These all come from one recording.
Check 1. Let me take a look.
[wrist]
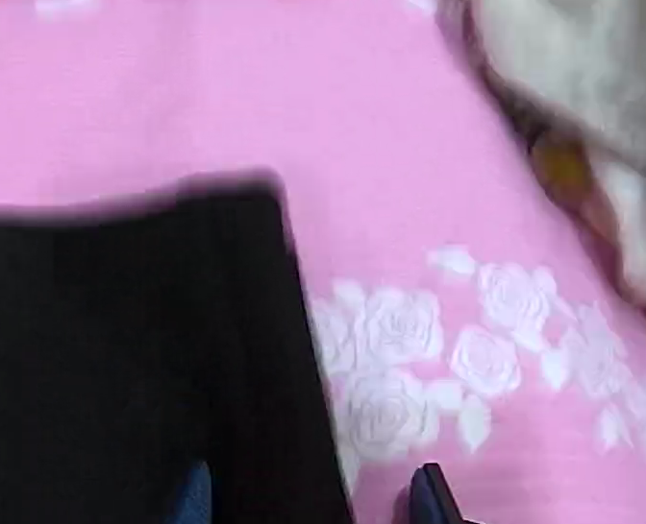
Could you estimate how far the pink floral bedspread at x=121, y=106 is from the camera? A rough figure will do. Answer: 21 centimeters
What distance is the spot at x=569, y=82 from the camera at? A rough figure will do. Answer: 22 centimeters
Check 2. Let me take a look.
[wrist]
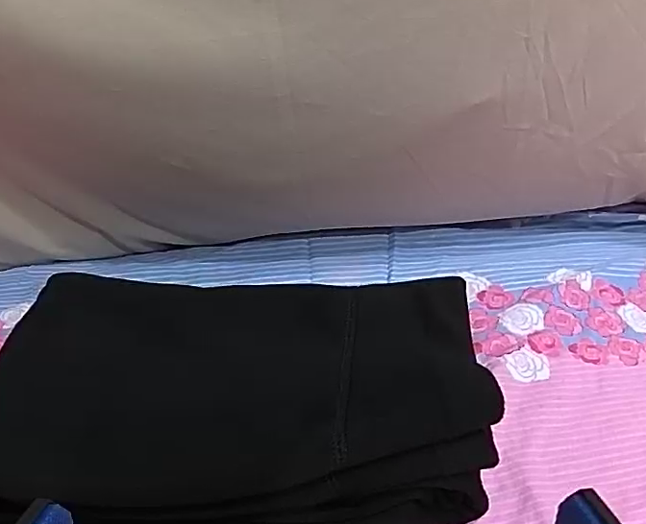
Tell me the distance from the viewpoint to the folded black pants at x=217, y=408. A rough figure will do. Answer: 29 centimeters
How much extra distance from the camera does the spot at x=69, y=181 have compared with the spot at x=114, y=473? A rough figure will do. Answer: 22 centimeters
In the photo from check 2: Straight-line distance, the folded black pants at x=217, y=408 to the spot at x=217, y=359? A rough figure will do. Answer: 4 centimeters
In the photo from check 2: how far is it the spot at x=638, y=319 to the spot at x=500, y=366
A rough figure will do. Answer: 14 centimeters
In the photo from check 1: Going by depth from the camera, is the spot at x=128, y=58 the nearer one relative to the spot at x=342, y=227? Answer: No
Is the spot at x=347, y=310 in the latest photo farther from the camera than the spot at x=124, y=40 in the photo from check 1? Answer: Yes
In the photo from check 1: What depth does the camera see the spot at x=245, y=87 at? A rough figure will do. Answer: 23 centimeters
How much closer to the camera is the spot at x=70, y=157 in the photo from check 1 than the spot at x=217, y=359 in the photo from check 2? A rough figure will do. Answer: 14 centimeters
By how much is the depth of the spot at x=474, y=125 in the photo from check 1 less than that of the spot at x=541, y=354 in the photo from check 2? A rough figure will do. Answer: 16 centimeters
